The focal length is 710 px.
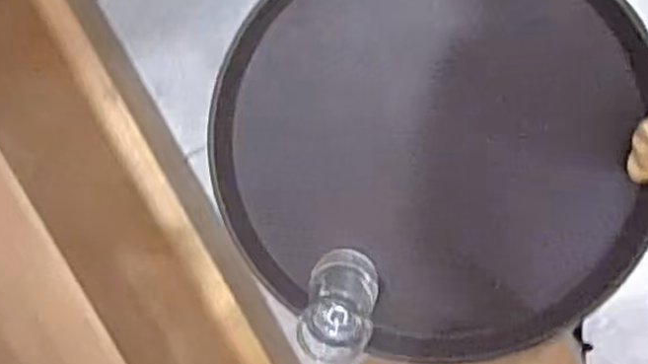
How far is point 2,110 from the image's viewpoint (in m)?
0.873

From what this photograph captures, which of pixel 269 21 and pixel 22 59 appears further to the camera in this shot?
pixel 22 59

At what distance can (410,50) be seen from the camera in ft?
1.811

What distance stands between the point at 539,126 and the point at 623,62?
2.95 inches

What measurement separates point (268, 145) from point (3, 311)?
32.0 cm

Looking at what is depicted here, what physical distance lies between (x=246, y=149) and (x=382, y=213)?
0.123 metres

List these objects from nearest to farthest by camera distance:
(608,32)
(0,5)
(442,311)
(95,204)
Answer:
1. (608,32)
2. (442,311)
3. (0,5)
4. (95,204)

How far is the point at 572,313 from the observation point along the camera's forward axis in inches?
22.67

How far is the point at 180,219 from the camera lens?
0.938 meters

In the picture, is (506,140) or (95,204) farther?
(95,204)

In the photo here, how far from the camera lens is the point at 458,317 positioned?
585 mm

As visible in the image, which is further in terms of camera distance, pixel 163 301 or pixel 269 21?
pixel 163 301

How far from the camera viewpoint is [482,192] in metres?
0.572

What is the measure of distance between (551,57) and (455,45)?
2.79 inches

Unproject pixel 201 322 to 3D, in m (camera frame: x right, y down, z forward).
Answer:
(-0.173, 0.195, 0.991)

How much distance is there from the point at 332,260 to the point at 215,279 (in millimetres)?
406

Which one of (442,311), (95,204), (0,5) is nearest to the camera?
(442,311)

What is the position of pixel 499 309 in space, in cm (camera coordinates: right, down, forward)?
(13.8, 10.0, 58.1)

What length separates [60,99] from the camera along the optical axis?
2.944ft

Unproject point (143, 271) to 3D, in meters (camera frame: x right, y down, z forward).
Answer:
(-0.250, 0.123, 0.966)

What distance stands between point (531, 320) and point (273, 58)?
290mm

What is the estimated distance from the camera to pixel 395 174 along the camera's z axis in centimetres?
57.8

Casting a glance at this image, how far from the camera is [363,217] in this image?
585 mm
